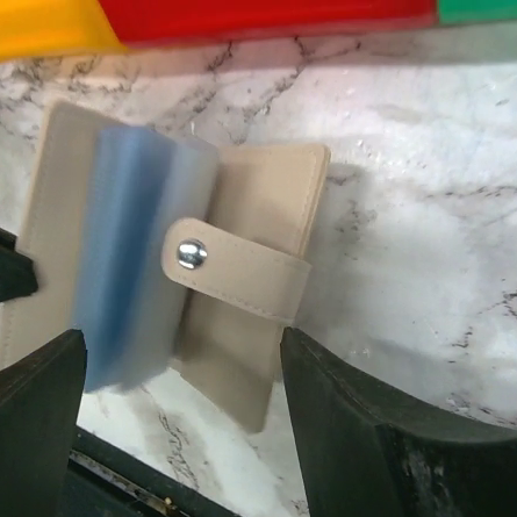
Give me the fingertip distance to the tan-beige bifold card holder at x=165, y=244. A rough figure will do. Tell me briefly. Roughly 3 cm.
